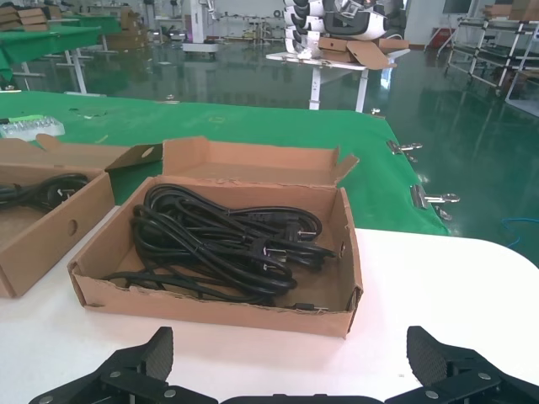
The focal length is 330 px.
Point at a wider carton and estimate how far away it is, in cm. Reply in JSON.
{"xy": [307, 167], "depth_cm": 59.1}
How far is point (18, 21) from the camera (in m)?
2.548
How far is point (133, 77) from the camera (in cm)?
400.5
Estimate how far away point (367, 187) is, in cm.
53.6
